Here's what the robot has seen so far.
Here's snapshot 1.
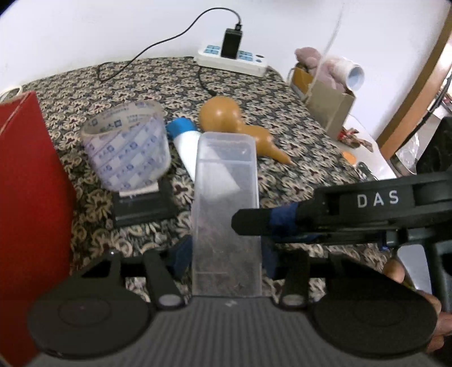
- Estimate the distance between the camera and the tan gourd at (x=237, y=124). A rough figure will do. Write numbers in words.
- Twenty-five centimetres
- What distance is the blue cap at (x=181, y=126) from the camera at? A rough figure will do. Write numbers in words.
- Twenty-five centimetres
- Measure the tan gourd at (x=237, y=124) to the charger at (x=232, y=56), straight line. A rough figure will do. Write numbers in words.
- Twenty-six centimetres
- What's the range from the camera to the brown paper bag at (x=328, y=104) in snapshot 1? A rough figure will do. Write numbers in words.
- Thirty-nine centimetres
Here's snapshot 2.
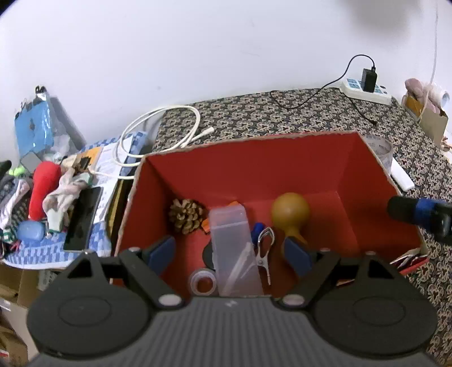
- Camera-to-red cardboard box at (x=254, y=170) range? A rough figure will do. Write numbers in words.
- Twenty-nine centimetres
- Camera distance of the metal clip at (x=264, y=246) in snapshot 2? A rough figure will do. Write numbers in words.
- Twenty-eight centimetres
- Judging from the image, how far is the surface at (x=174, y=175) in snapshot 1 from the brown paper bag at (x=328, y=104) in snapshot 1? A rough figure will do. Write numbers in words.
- Thirty-five centimetres
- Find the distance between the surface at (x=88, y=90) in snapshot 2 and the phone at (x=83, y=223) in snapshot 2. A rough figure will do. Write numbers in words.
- Forty-four centimetres
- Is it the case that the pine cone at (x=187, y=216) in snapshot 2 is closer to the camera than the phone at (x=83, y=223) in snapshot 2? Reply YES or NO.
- YES
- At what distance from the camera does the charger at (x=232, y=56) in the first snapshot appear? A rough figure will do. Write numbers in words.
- Forty centimetres
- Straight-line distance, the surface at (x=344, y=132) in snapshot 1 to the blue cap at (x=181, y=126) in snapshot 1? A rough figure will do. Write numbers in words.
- Fifty-two centimetres
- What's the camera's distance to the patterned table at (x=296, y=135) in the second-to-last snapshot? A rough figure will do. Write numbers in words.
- Thirty-three centimetres
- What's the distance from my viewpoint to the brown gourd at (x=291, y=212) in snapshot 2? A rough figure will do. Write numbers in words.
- Twenty-six centimetres
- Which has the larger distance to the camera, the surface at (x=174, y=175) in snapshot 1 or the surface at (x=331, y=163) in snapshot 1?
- The surface at (x=331, y=163) in snapshot 1
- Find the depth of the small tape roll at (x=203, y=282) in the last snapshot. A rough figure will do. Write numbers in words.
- Twenty-six centimetres
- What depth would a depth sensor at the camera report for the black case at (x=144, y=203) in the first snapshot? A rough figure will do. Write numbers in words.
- Eighteen centimetres
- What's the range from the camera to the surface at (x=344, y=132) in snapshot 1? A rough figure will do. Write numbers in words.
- Fifty-six centimetres
